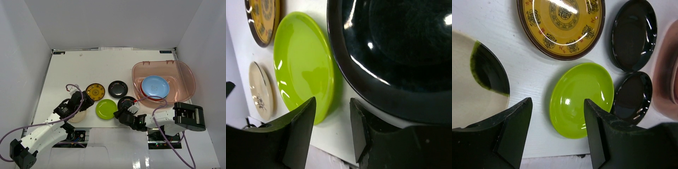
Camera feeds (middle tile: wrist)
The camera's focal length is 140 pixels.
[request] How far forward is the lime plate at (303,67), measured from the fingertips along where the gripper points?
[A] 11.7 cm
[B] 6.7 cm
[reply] B
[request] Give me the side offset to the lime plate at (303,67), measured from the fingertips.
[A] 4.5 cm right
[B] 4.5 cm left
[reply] B
